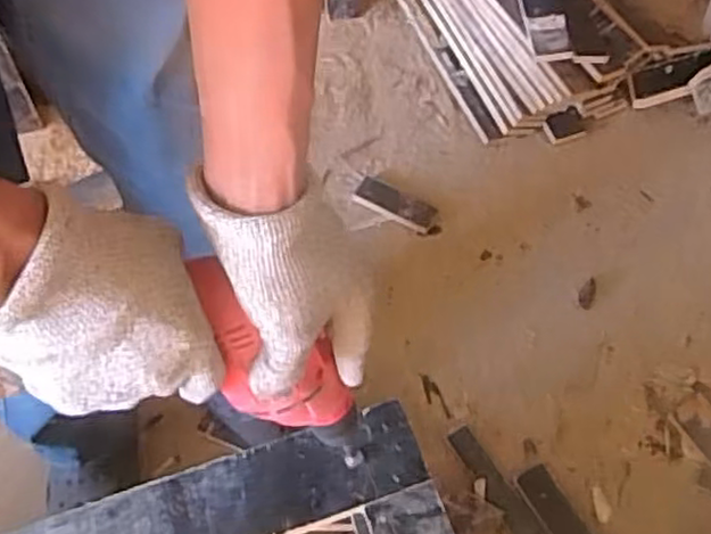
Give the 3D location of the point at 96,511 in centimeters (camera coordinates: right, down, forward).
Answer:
(-20.8, 19.9, 63.1)

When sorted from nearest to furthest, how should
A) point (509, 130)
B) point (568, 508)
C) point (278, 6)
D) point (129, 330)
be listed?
point (278, 6), point (129, 330), point (568, 508), point (509, 130)

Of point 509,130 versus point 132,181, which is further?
point 509,130

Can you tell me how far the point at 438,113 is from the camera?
1413 mm

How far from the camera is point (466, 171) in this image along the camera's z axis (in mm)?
1340

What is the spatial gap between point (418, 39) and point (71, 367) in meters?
1.230

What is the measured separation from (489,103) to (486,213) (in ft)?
0.712

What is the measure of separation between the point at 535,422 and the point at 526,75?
1.970 feet

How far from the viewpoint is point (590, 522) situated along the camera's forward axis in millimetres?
991

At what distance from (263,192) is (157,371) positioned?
0.338ft

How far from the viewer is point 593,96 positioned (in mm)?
1348

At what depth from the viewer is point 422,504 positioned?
2.021 ft

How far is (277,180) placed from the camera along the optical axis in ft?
1.241

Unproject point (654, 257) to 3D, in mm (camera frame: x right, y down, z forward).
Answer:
(494, -15, 1235)

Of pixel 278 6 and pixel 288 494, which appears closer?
pixel 278 6

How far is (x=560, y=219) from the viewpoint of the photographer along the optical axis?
1279 millimetres

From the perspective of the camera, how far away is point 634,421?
1.078 metres

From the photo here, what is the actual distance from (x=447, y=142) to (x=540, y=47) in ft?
0.727

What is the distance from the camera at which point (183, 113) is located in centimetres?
59.5

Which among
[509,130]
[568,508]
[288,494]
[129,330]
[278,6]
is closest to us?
[278,6]

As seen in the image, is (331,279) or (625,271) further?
(625,271)

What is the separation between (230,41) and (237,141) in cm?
4.5

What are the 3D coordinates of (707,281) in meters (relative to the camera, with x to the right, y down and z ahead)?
(0.571, 0.023, 1.203)
